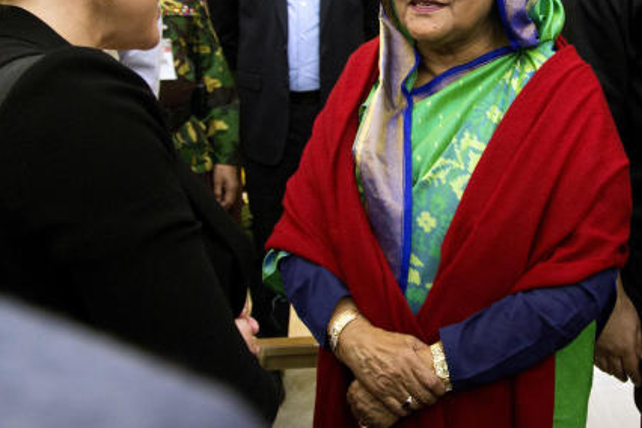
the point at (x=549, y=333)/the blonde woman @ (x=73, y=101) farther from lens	The point at (x=549, y=333)
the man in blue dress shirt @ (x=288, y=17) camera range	3.41 m
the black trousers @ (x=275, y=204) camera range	3.31 m
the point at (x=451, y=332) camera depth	1.90 m
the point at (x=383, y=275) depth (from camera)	1.95 m
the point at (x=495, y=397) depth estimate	1.93 m
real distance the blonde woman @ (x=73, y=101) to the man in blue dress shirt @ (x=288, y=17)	1.92 m
